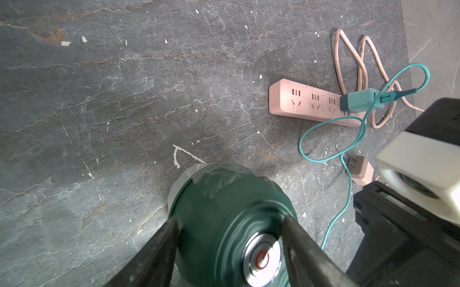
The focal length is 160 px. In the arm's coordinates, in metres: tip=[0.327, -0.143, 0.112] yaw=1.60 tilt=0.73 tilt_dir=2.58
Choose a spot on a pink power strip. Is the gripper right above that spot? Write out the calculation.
Pink power strip: at (306, 102)
Where the gripper would land: (229, 228)
Error right in the image ≈ 0.161 m
Error up in the image ≈ 0.115 m
Image right, in the arm's axes = (cos(yaw), sin(yaw)) = (cos(1.60), sin(1.60)) = (-0.029, 1.000)
Image up, in the arm's axes = (-sin(yaw), cos(yaw)) = (-1.000, -0.029)
Move = error right × image right + error up × image up = 0.161 × (-0.029, 1.000) + 0.115 × (-1.000, -0.029) = (-0.120, 0.158) m
New position = tip + move = (0.327, -0.143) + (-0.120, 0.158) = (0.207, 0.015) m
Distance to move = √((-0.120)² + 0.158²) = 0.198 m
Lined up (within 0.02 m)? 0.198 ≥ 0.02, so no
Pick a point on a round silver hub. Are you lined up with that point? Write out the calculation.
Round silver hub: at (261, 258)
Where the gripper would land: (229, 228)
Error right in the image ≈ 0.012 m
Error up in the image ≈ -0.011 m
Image right, in the arm's axes = (cos(yaw), sin(yaw)) = (cos(1.60), sin(1.60)) = (-0.029, 1.000)
Image up, in the arm's axes = (-sin(yaw), cos(yaw)) = (-1.000, -0.029)
Move = error right × image right + error up × image up = 0.012 × (-0.029, 1.000) + (-0.011) × (-1.000, -0.029) = (0.011, 0.012) m
New position = tip + move = (0.327, -0.143) + (0.011, 0.012) = (0.338, -0.131) m
Distance to move = √(0.011² + 0.012²) = 0.016 m
Lined up (within 0.02 m)? 0.016 < 0.02, so yes
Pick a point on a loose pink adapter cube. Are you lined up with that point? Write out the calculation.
Loose pink adapter cube: at (360, 170)
Where the gripper would land: (229, 228)
Error right in the image ≈ 0.320 m
Error up in the image ≈ 0.016 m
Image right, in the arm's axes = (cos(yaw), sin(yaw)) = (cos(1.60), sin(1.60)) = (-0.029, 1.000)
Image up, in the arm's axes = (-sin(yaw), cos(yaw)) = (-1.000, -0.029)
Move = error right × image right + error up × image up = 0.320 × (-0.029, 1.000) + 0.016 × (-1.000, -0.029) = (-0.025, 0.320) m
New position = tip + move = (0.327, -0.143) + (-0.025, 0.320) = (0.302, 0.177) m
Distance to move = √((-0.025)² + 0.320²) = 0.321 m
Lined up (within 0.02 m)? 0.321 ≥ 0.02, so no
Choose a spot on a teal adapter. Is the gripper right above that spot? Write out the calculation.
Teal adapter: at (360, 99)
Where the gripper would land: (229, 228)
Error right in the image ≈ 0.247 m
Error up in the image ≈ 0.123 m
Image right, in the arm's axes = (cos(yaw), sin(yaw)) = (cos(1.60), sin(1.60)) = (-0.029, 1.000)
Image up, in the arm's axes = (-sin(yaw), cos(yaw)) = (-1.000, -0.029)
Move = error right × image right + error up × image up = 0.247 × (-0.029, 1.000) + 0.123 × (-1.000, -0.029) = (-0.130, 0.243) m
New position = tip + move = (0.327, -0.143) + (-0.130, 0.243) = (0.197, 0.100) m
Distance to move = √((-0.130)² + 0.243²) = 0.276 m
Lined up (within 0.02 m)? 0.276 ≥ 0.02, so no
